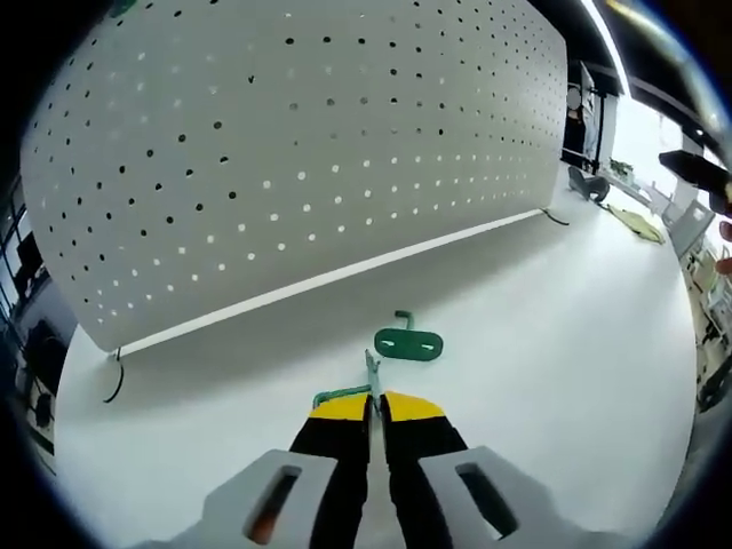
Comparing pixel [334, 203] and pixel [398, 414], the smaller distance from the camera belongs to pixel [398, 414].
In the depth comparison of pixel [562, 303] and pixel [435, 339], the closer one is pixel [435, 339].
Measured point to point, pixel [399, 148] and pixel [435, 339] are 150mm apart.
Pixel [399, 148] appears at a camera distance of 178mm.
